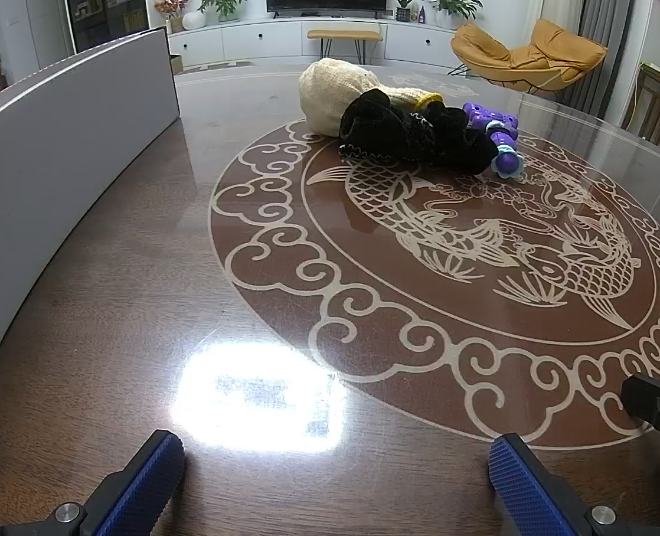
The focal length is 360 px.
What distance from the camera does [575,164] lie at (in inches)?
10.76

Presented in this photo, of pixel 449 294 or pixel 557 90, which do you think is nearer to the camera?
pixel 449 294

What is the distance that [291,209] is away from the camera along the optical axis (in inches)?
7.70

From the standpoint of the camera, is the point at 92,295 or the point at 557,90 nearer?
the point at 92,295

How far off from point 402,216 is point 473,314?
7.0 cm

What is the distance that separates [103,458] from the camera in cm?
9.8

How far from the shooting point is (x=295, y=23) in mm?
2241

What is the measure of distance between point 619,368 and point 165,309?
0.678 feet

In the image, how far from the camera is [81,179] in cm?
19.4

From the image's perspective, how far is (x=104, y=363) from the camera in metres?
0.126

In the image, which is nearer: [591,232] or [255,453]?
[255,453]

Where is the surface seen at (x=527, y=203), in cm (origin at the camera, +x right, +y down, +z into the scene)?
(12.8, -4.7, 21.2)

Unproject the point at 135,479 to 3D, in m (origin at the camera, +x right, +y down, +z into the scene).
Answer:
(-0.051, 0.051, 0.072)

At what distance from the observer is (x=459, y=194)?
0.695 feet

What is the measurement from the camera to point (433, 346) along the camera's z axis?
0.133 meters

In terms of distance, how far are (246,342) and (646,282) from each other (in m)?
0.234

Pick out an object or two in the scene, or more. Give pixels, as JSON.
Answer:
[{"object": "grey panel", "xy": [19, 159]}]

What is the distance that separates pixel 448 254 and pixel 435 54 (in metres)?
2.775
